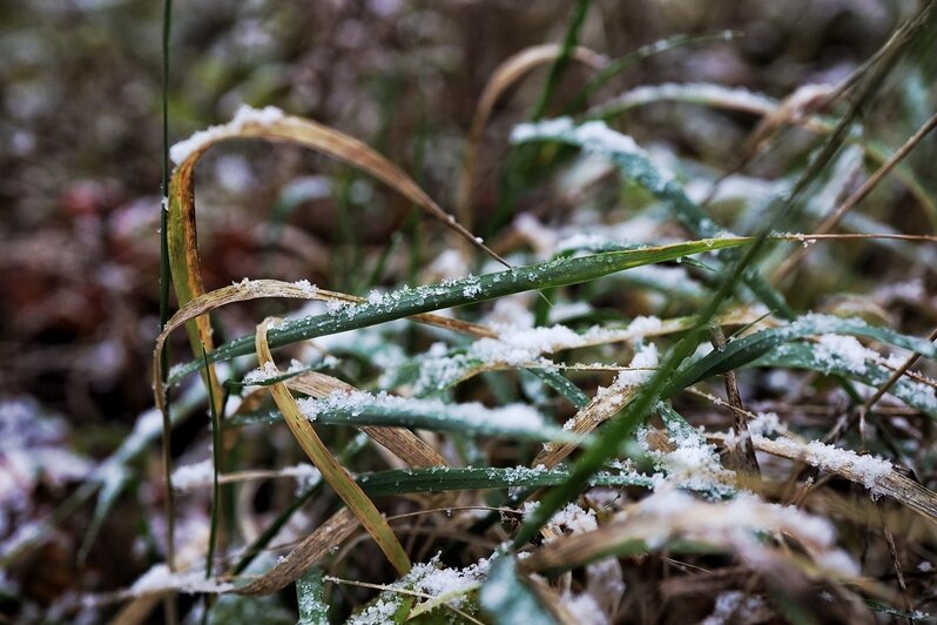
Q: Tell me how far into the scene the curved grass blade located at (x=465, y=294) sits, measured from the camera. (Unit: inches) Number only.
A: 7.6
